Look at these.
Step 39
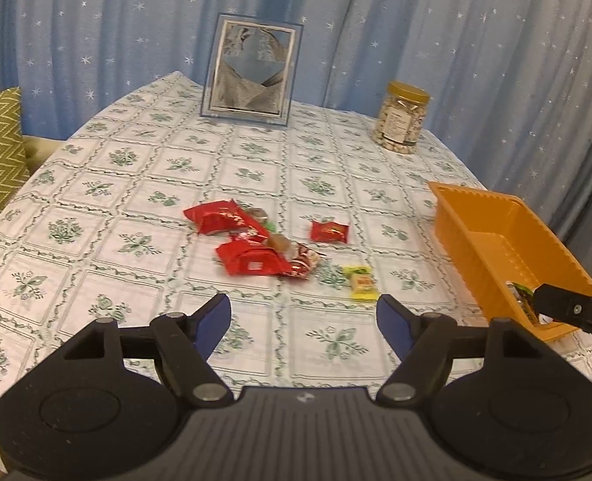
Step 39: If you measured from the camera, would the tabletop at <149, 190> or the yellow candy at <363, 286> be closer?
the yellow candy
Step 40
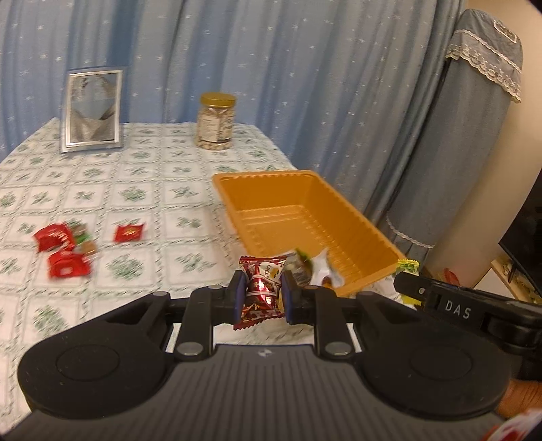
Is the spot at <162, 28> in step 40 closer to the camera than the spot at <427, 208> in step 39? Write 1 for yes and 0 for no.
0
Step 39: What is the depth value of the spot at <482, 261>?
0.306 meters
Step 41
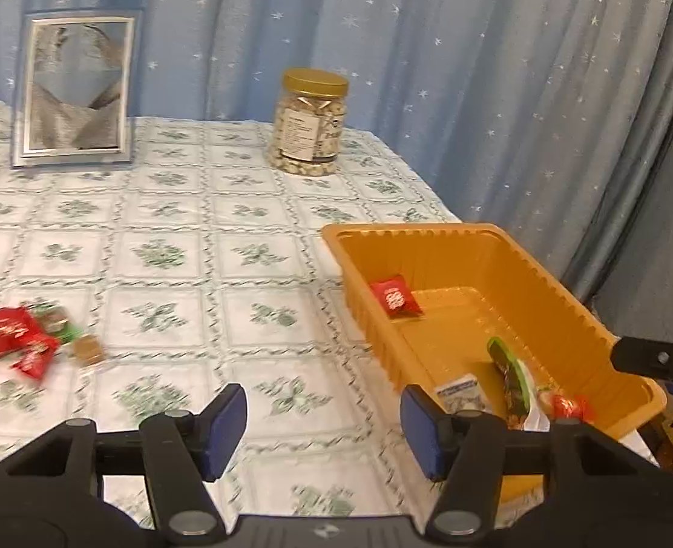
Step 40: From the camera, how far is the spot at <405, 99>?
1.042 meters
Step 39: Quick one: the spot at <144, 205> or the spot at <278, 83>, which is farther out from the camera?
the spot at <278, 83>
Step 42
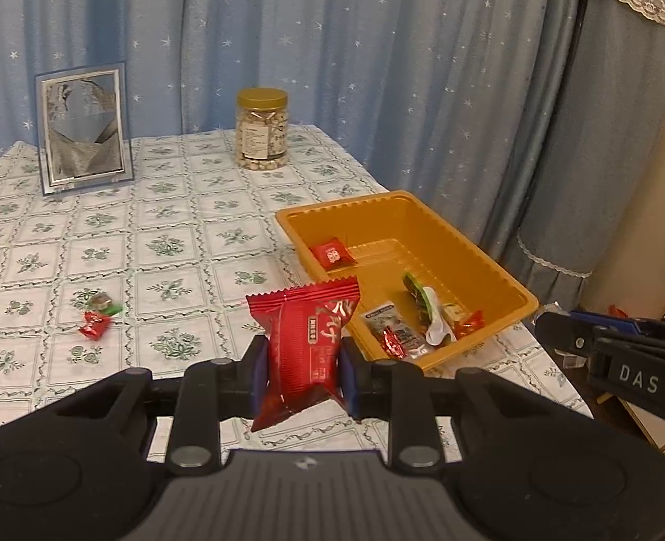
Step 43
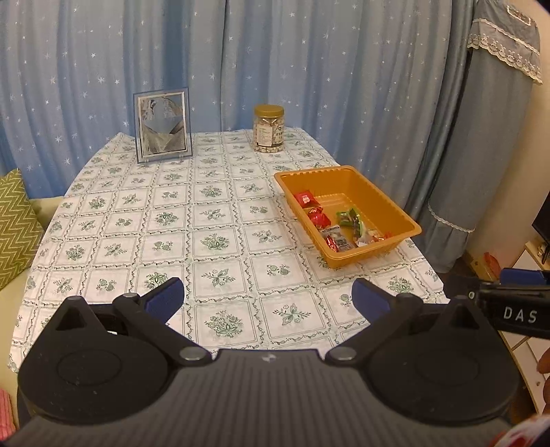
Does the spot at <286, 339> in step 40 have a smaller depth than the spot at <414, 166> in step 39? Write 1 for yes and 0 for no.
1
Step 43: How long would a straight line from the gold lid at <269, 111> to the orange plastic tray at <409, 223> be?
0.521 meters
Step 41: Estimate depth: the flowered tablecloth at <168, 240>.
0.436 meters
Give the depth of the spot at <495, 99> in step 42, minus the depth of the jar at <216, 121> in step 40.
0.589 meters
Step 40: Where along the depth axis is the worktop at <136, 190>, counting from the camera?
0.436 meters
